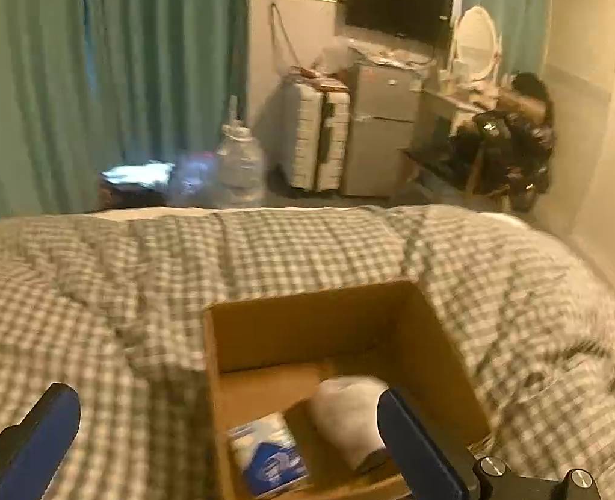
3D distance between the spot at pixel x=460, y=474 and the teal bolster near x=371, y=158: not in frame
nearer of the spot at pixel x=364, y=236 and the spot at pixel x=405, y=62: the spot at pixel x=364, y=236
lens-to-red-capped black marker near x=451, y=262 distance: no red-capped black marker visible
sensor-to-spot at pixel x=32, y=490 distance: 5.5 centimetres
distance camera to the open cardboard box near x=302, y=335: 38.0 centimetres
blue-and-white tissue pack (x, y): x=269, y=458
